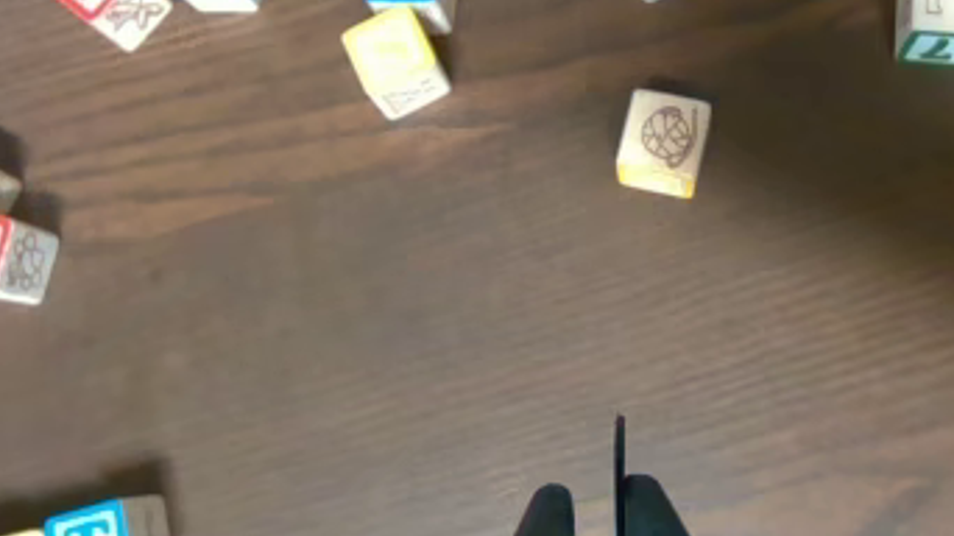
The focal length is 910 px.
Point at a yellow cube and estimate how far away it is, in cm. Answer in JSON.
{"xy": [391, 51], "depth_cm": 35.5}
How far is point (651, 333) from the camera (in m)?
0.35
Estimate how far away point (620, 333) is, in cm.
35.4
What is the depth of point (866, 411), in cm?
34.0
